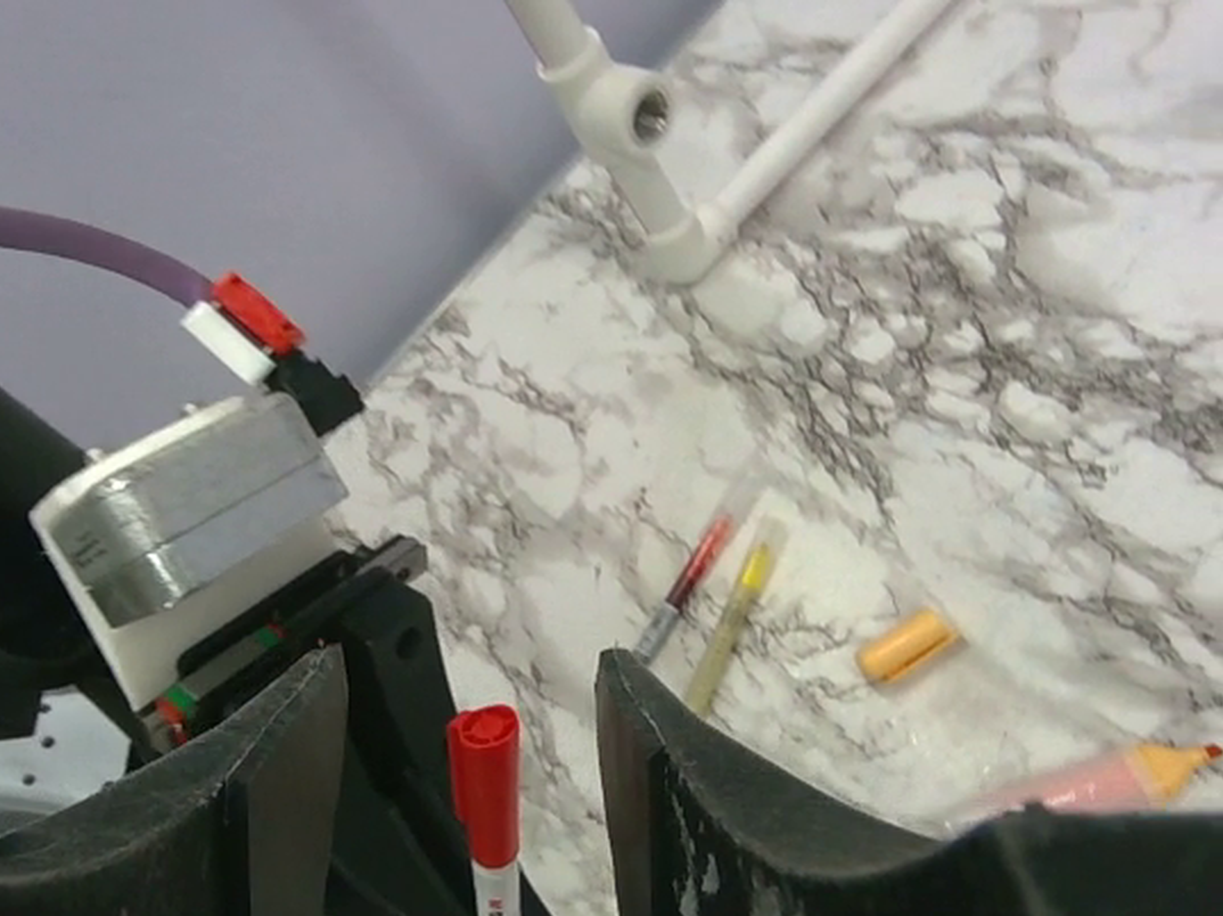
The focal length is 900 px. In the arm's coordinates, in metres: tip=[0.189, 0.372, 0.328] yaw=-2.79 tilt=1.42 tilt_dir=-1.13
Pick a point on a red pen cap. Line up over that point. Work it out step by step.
Red pen cap: pixel (483, 739)
Spot straight below the gripper: (844, 910)
Gap right in the image ≈ -0.011 m
Gap up in the image ≈ -0.003 m
Image right, in the arm's axes = (cos(yaw), sin(yaw)) = (cos(-2.79), sin(-2.79)) = (-0.939, -0.344)
Image up, in the arm's axes = (-sin(yaw), cos(yaw)) = (0.344, -0.939)
Move = gap right · image right + gap up · image up = -0.011 · (-0.939, -0.344) + (-0.003) · (0.344, -0.939) = (0.009, 0.007) m
New position = tip + move = (0.189, 0.372) + (0.009, 0.007) = (0.198, 0.379) m
Length of the move = √(0.009² + 0.007²) = 0.011 m
Lined up before moving (within 0.02 m)? 0.011 < 0.02, so yes
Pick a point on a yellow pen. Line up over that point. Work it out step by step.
Yellow pen: pixel (757, 568)
Spot straight below the gripper: (844, 910)
Gap right in the image ≈ -0.011 m
Gap up in the image ≈ 0.167 m
Image right, in the arm's axes = (cos(yaw), sin(yaw)) = (cos(-2.79), sin(-2.79)) = (-0.939, -0.344)
Image up, in the arm's axes = (-sin(yaw), cos(yaw)) = (0.344, -0.939)
Move = gap right · image right + gap up · image up = -0.011 · (-0.939, -0.344) + 0.167 · (0.344, -0.939) = (0.068, -0.153) m
New position = tip + move = (0.189, 0.372) + (0.068, -0.153) = (0.257, 0.219) m
Length of the move = √(0.068² + (-0.153)²) = 0.167 m
Lined up before moving (within 0.02 m)? 0.167 ≥ 0.02, so no
